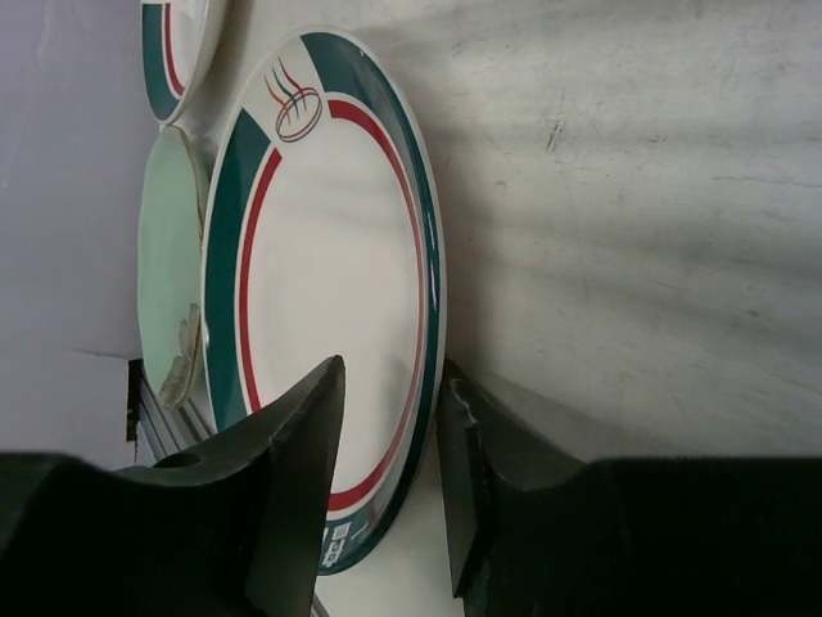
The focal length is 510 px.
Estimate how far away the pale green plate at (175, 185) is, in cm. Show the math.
Physical size ~ 19.3 cm
Edges: (164, 406), (176, 128)
Apparent size = sqrt((176 - 164)**2 + (406 - 128)**2) = 278 px
Distance = focal length * physical size / apparent size = 510 * 19.3 / 278 = 35.4 cm
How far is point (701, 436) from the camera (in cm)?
9.7
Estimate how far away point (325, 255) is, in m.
0.199
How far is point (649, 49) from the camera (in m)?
0.104
